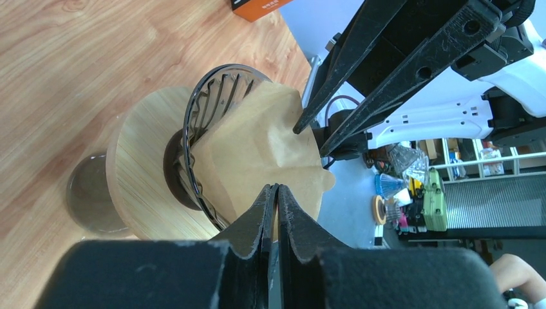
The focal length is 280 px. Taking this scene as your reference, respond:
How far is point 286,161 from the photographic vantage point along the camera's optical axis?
7.37 inches

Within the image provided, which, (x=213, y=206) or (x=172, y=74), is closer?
(x=213, y=206)

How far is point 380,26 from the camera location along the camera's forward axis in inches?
6.77

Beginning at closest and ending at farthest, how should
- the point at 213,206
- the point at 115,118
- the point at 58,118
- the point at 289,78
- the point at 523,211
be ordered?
the point at 213,206
the point at 58,118
the point at 115,118
the point at 289,78
the point at 523,211

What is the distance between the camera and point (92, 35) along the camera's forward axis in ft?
0.954

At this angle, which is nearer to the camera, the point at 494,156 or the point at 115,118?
the point at 115,118

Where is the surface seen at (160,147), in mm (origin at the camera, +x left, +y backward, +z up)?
(74, -174, 6)

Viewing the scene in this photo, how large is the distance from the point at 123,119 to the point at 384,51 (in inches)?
7.05

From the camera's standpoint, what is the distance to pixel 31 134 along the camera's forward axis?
0.774 feet

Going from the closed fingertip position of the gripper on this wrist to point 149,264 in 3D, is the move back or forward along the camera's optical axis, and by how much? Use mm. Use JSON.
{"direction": "back", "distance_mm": 118}

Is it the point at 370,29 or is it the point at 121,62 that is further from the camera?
the point at 121,62

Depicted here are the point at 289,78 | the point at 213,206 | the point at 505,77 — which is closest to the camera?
the point at 213,206

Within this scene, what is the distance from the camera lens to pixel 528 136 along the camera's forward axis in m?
0.419

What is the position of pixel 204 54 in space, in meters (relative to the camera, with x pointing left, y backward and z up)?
(0.112, -0.421, 0.156)

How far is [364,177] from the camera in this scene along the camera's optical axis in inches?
35.43

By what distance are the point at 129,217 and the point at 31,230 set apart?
5.54 inches

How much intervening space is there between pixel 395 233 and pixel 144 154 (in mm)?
4512

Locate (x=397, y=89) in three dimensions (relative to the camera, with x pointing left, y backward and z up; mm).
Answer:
(-76, -175, 43)

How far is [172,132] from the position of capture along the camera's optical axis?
0.604 feet

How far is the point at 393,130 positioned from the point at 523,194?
467.4 cm

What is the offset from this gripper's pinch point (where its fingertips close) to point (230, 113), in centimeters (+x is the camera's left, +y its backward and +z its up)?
(2.8, -2.7, 4.5)

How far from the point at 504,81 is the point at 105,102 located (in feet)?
1.496

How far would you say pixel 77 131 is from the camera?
0.265m

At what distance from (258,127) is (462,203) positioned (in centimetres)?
488.1

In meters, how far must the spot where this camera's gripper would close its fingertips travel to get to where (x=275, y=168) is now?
0.034

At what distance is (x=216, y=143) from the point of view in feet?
0.532

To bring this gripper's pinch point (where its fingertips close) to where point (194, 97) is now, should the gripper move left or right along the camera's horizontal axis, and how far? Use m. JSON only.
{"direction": "left", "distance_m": 0.039}
